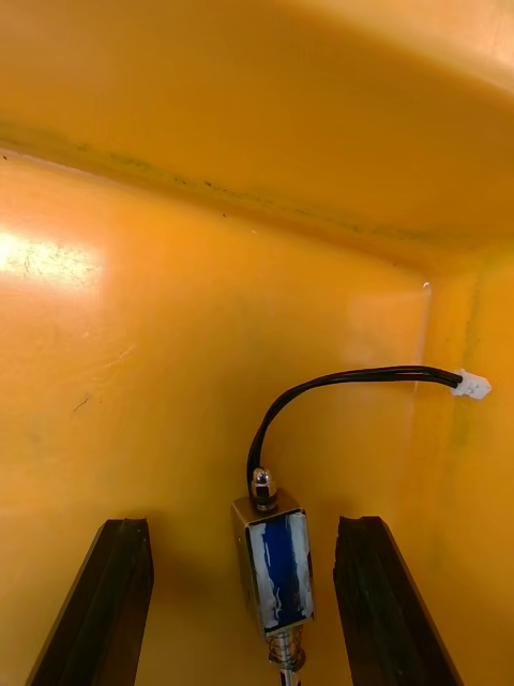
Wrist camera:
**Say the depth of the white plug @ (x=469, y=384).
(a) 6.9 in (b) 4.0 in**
b

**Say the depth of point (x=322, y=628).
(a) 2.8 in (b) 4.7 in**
b

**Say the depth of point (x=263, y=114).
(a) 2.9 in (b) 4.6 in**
a

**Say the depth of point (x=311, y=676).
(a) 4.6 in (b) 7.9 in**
a

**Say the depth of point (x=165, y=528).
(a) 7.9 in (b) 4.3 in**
b

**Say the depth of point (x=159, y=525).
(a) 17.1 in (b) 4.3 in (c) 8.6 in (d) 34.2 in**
b

